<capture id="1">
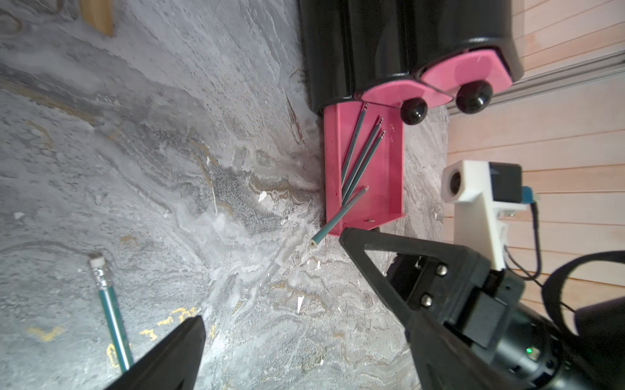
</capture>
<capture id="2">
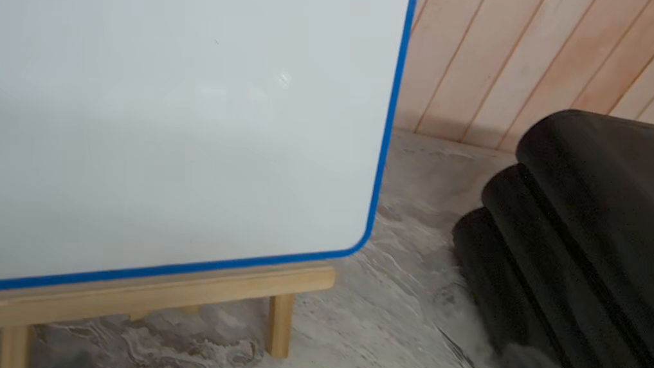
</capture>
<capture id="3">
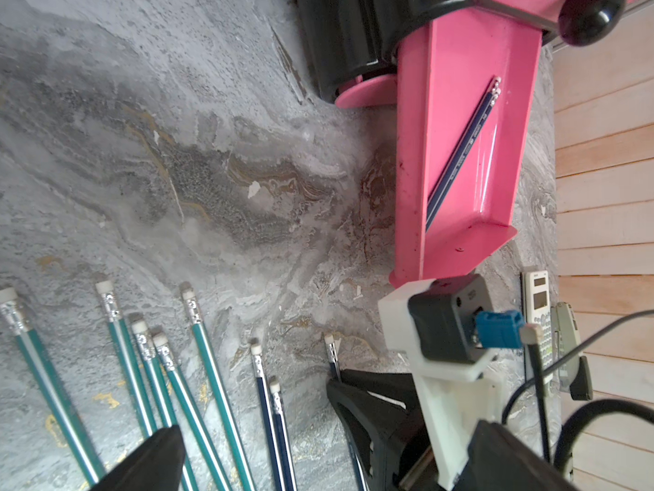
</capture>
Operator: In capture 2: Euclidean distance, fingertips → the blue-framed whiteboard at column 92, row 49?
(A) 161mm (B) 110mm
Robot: (A) 161mm
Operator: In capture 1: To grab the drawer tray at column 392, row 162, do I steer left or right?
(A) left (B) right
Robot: (B) right
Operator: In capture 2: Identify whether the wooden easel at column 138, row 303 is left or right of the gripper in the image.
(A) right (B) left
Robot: (B) left
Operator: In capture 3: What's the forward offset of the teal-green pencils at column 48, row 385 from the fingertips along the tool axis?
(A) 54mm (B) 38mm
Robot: (B) 38mm
